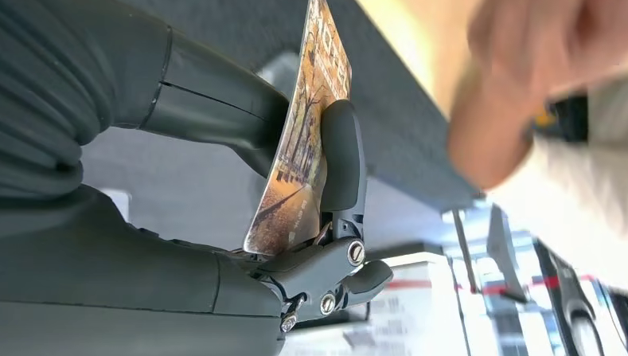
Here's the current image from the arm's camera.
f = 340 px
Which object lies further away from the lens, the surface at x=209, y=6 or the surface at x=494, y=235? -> The surface at x=494, y=235 lies farther out.
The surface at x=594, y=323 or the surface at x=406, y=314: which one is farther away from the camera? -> Probably the surface at x=406, y=314.
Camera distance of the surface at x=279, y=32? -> Maybe 4.2 ft.
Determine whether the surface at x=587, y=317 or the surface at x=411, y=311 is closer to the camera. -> The surface at x=587, y=317 is the nearer one.
